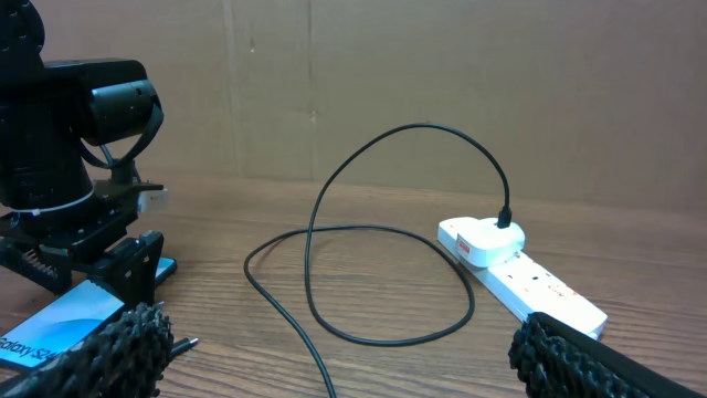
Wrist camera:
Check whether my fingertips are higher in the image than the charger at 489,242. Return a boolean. false
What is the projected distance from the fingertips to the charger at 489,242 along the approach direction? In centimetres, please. approx. 25.1 centimetres
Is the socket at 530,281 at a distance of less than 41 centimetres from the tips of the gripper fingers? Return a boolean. true
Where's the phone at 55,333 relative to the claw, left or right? left
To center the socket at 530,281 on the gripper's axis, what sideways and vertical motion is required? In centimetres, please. 18.0 centimetres right; 15.4 centimetres down
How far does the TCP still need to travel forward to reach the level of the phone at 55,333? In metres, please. approx. 0.165 metres
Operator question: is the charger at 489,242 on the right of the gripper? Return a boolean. true
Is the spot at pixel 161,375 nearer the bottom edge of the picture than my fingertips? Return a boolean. true
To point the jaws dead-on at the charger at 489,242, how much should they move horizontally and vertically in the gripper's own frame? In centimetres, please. 14.5 centimetres right; 12.8 centimetres down
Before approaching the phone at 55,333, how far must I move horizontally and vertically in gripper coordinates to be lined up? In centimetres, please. 26.5 centimetres left; 17.2 centimetres down
